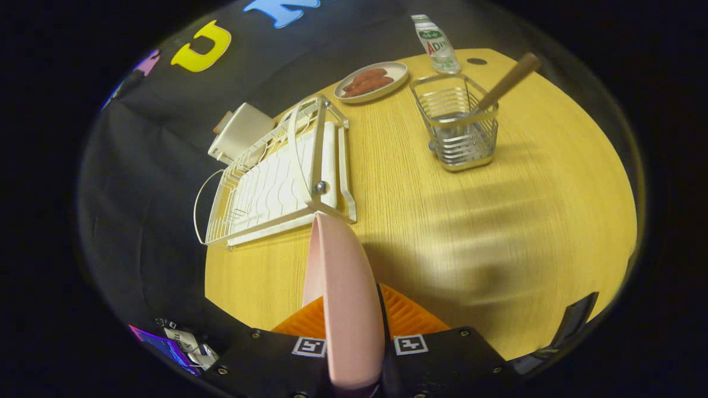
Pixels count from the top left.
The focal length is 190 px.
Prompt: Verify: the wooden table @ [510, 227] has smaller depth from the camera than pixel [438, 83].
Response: yep

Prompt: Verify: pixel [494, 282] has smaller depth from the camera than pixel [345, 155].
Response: yep

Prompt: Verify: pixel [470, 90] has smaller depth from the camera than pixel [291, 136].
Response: nope

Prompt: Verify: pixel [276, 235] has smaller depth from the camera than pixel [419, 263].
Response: nope

